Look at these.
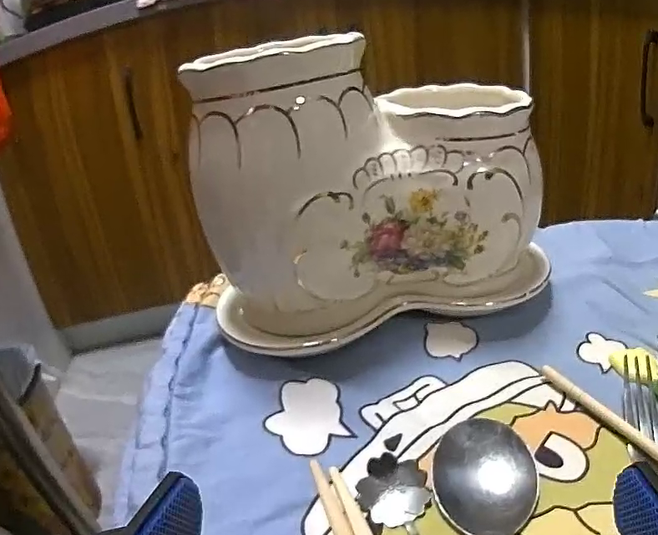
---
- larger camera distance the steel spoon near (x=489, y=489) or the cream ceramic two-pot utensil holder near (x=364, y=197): The cream ceramic two-pot utensil holder
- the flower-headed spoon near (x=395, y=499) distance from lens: 17.6 centimeters
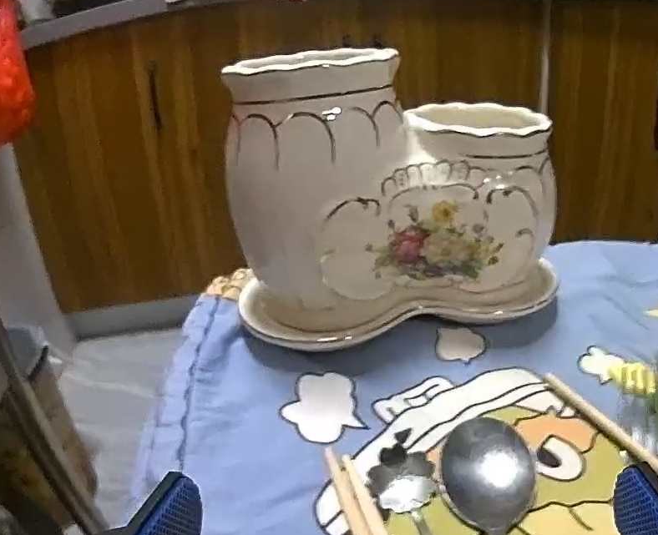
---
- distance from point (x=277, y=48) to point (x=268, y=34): 3.7 centimeters
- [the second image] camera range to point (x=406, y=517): 17.8 centimeters
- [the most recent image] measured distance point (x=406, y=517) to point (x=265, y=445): 7.4 centimeters
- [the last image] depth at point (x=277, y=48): 98.3 centimeters
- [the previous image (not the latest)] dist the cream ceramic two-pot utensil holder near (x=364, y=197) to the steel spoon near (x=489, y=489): 12.8 centimeters
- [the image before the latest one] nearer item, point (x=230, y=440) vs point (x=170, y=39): Point (x=230, y=440)
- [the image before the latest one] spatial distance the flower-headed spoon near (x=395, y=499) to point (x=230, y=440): 8.1 centimeters
